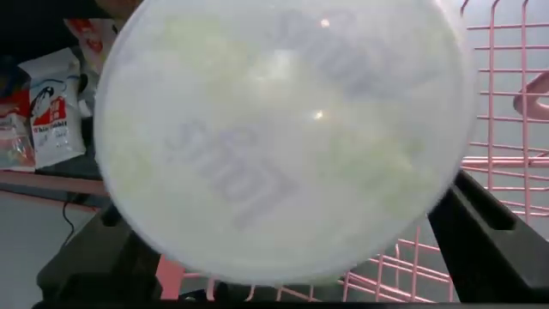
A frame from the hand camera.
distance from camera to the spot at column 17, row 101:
57 centimeters.
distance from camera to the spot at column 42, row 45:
63 centimeters.
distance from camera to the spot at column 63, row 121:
52 centimeters.
